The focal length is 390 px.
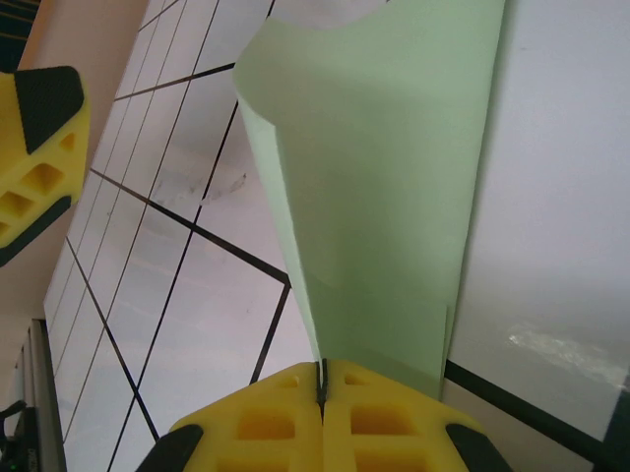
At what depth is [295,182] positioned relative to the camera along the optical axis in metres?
0.113

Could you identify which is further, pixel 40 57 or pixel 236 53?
pixel 40 57

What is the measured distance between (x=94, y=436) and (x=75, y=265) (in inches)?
9.95

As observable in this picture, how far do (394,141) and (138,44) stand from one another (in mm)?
525

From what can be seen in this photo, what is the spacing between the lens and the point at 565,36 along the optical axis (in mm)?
89

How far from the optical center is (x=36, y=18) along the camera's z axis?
51.0 centimetres

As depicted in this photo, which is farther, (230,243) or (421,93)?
(230,243)

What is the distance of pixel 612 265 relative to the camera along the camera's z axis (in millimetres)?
71

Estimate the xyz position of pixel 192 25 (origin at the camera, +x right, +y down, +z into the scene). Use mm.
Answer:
(-106, -186, 333)

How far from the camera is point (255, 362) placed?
0.477ft

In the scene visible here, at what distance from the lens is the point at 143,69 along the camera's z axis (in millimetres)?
442

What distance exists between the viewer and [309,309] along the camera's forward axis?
0.105 m

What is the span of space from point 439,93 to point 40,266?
2.074 ft

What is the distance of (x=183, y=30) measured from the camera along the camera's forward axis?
0.350 metres

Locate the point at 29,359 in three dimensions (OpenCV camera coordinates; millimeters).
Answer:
(-378, 158, 509)

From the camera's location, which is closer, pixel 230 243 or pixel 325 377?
pixel 325 377

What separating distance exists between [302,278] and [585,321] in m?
0.065
